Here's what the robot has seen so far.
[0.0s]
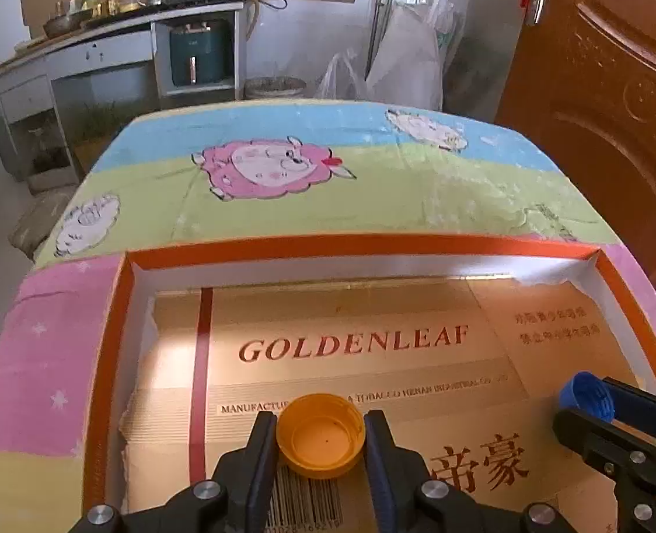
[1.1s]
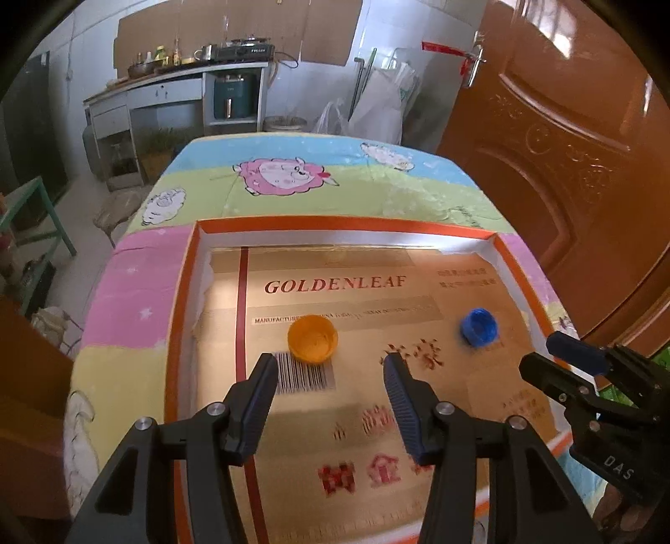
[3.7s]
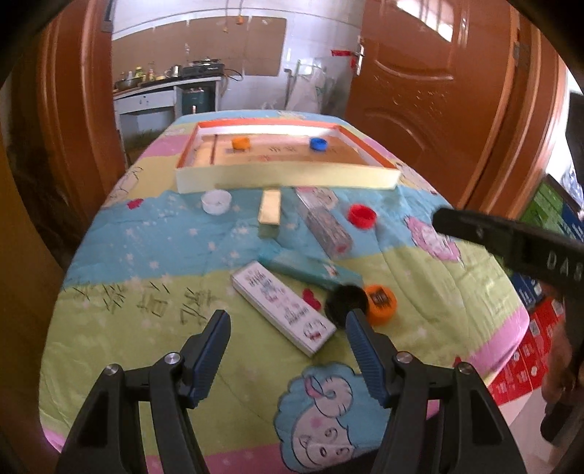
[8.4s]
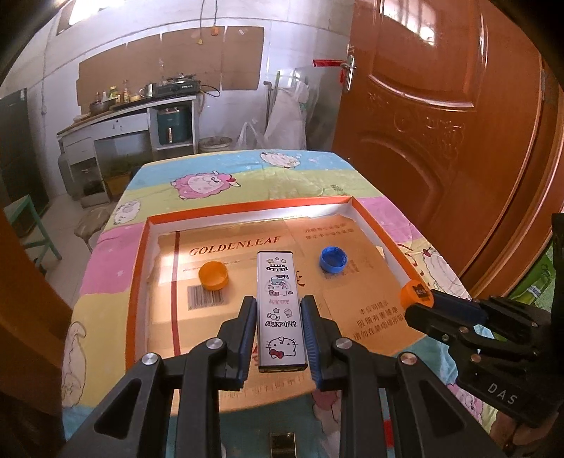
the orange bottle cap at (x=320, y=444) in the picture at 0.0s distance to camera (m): 0.107
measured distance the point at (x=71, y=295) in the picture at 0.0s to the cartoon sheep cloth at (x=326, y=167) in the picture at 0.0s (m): 0.213
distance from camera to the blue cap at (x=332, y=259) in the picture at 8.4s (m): 0.241
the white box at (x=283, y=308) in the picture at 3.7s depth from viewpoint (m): 0.141
